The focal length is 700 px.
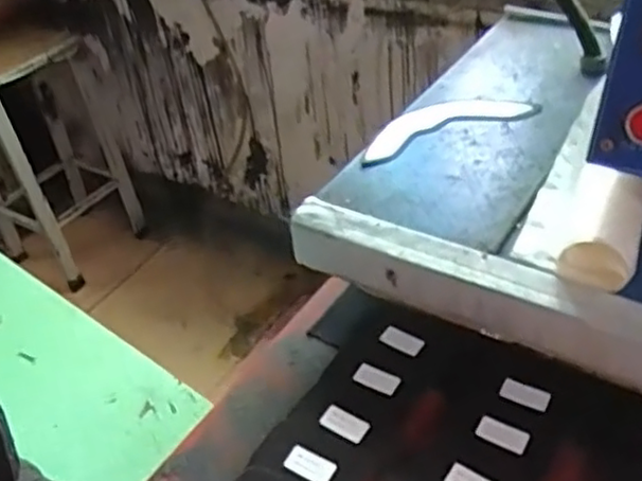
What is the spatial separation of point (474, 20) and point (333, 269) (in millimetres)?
852

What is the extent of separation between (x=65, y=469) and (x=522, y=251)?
1.613ft

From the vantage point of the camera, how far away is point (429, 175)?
0.672 m

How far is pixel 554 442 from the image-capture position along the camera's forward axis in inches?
22.61

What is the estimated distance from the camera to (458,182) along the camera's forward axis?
658 millimetres

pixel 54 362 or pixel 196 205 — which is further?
pixel 196 205

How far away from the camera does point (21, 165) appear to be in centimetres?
184.5

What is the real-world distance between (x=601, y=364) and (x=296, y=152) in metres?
1.384

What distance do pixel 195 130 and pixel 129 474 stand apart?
1.391 meters

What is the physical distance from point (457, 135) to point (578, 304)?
0.254m

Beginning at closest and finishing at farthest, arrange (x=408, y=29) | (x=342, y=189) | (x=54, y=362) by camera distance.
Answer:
1. (x=342, y=189)
2. (x=54, y=362)
3. (x=408, y=29)

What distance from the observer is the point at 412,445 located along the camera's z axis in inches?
22.60

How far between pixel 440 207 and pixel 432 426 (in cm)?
19.1

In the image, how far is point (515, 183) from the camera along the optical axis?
2.132 feet

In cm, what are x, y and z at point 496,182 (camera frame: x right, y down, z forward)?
(16.4, -5.4, 65.6)

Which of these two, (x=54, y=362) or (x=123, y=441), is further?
(x=54, y=362)

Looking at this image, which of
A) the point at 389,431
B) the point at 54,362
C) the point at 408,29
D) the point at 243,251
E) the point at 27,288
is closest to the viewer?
the point at 389,431

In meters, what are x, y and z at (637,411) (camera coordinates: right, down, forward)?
(0.261, 0.141, 0.580)

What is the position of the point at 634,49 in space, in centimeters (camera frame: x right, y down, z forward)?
(20.9, -12.8, 47.0)

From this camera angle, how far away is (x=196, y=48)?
1.775 metres

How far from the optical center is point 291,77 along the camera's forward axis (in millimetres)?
1697

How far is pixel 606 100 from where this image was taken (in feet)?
1.612
